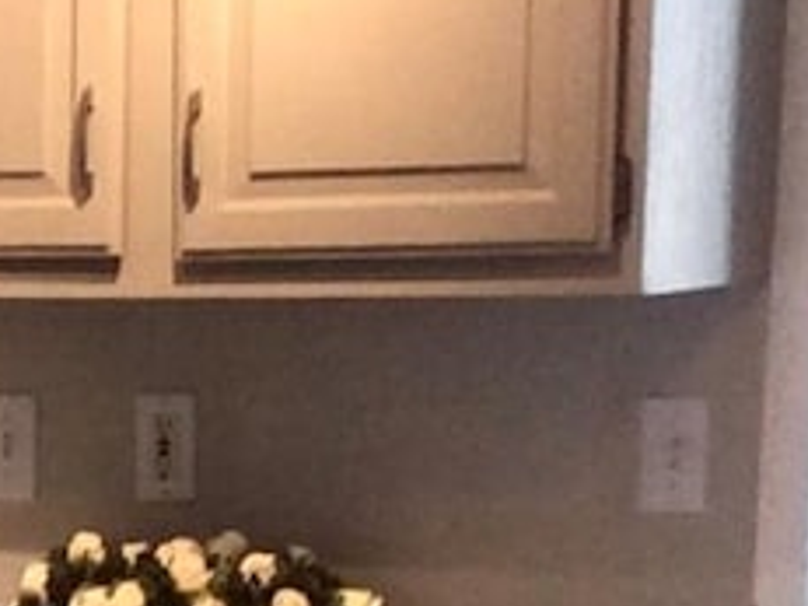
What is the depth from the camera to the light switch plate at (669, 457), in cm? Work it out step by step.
Edge pixels: (674, 397), (672, 517)
True span across the view ≈ 12.7 cm
Span in the image = √((674 − 672)² + (517 − 397)²) = 120 px
Focal length ≈ 3180 px
Depth = focal length × true span ÷ span in the image = 3180 × 12.7 ÷ 120 = 336.6 cm
